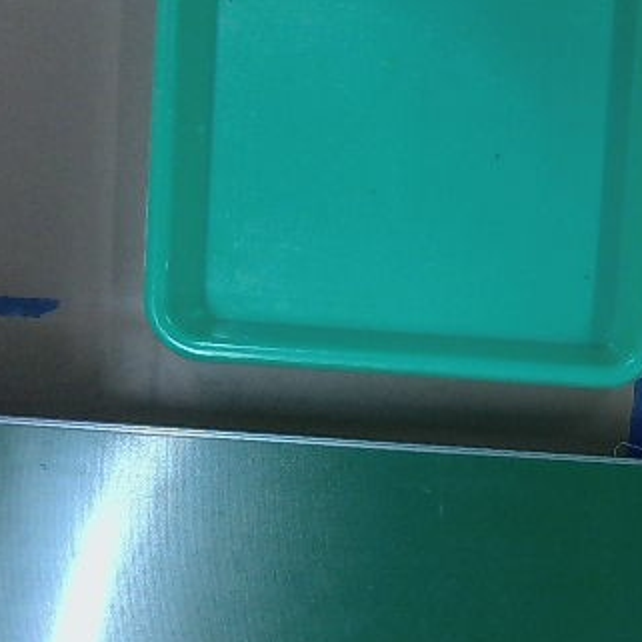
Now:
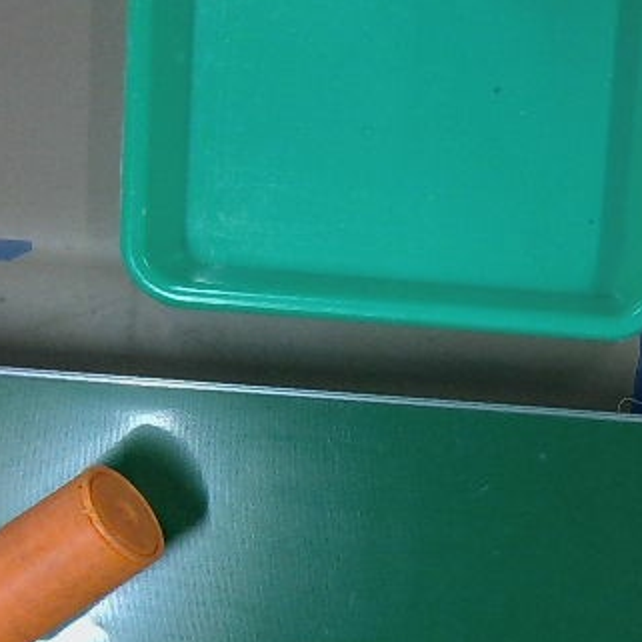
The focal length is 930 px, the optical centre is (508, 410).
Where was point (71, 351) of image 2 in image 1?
[95, 402]
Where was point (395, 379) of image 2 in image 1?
[401, 426]
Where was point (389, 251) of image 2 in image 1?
[395, 305]
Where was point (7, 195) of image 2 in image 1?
[37, 256]
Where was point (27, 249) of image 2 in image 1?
[55, 306]
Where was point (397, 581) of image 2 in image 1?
[404, 618]
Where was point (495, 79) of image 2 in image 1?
[494, 145]
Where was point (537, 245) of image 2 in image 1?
[535, 298]
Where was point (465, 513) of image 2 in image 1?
[468, 553]
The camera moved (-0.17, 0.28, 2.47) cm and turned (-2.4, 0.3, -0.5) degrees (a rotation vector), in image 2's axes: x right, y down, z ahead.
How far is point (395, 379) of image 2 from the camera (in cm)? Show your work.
In image 1: (401, 426)
Lens distortion: small
With the camera's turn undone = (401, 426) rotated by (2.4, -0.3, 0.5) degrees = (396, 386)
Shift in y = 386 - 379 = 7 px, too small to triangulate
Depth by eye: about 45.5 cm
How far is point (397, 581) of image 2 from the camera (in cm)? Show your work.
In image 1: (404, 618)
Lens distortion: small
With the camera's turn undone = (404, 618) rotated by (2.4, -0.3, 0.5) degrees = (398, 577)
Shift in y = 577 - 581 = -4 px, too small to triangulate
Depth by eye: about 39.7 cm
